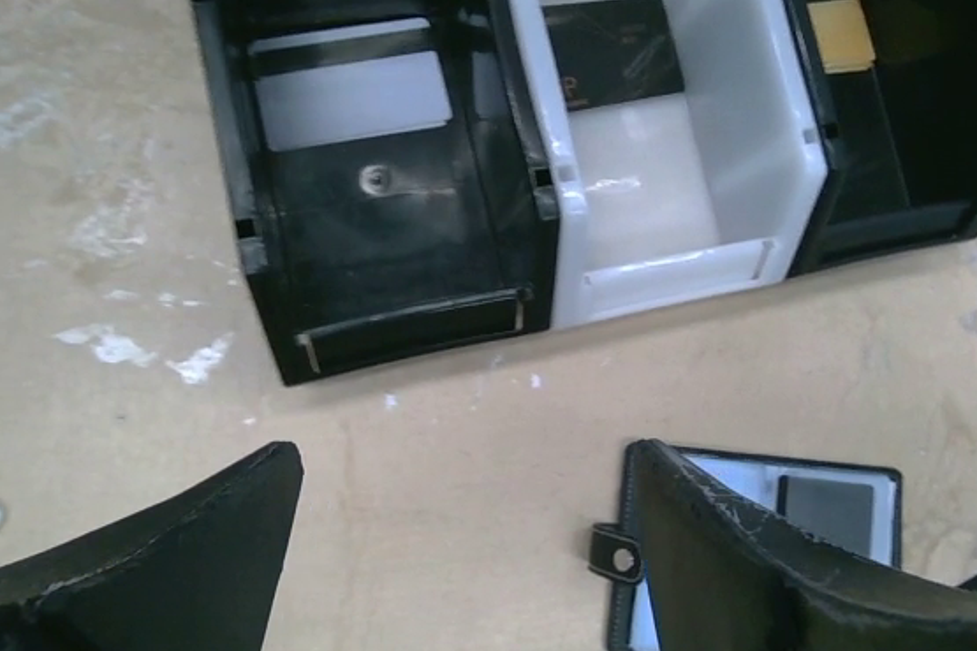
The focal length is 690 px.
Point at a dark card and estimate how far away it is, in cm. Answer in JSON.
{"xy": [617, 53], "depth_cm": 35.7}
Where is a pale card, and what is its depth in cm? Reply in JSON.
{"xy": [352, 88], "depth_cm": 33.1}
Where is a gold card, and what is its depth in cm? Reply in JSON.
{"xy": [837, 27], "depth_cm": 38.6}
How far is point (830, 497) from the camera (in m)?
0.351
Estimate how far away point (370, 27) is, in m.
0.332
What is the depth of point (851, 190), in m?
0.379
